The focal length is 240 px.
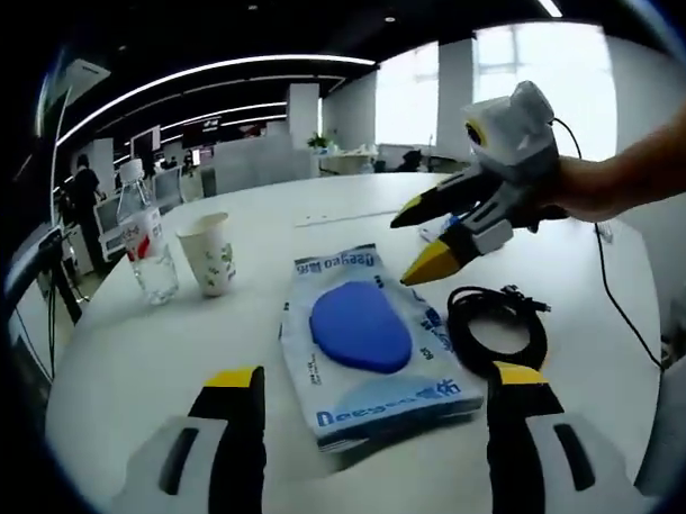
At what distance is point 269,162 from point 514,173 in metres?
1.208

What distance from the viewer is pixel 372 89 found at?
388.0cm

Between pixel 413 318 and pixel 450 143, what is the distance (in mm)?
3121

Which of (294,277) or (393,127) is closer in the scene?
(294,277)

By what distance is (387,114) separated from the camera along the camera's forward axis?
3.709 m

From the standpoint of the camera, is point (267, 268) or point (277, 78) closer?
point (267, 268)

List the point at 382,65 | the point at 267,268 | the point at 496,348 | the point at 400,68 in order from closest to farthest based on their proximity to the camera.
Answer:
the point at 496,348, the point at 267,268, the point at 400,68, the point at 382,65

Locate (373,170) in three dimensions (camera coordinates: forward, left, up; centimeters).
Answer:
(256.2, -33.3, 98.3)

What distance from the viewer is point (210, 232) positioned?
21.7 cm

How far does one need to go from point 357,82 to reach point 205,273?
18.562 feet

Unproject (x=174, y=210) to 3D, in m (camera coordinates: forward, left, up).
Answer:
(0.737, 0.651, 0.182)

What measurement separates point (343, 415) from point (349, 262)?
7.04 inches

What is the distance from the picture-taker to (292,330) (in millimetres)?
184

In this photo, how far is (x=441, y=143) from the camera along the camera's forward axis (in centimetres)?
273.8

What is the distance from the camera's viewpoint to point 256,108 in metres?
4.770

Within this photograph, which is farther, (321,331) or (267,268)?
(267,268)

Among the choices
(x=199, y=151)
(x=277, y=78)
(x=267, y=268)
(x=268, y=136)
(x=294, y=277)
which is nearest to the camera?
(x=294, y=277)

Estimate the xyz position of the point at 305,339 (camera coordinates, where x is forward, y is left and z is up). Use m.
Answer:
(0.177, 0.030, -0.063)

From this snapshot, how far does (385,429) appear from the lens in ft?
0.337

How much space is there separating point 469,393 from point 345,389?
0.257ft

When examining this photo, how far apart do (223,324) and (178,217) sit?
62.6 centimetres

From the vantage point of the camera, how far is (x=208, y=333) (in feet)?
0.636

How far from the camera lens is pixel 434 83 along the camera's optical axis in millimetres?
2569
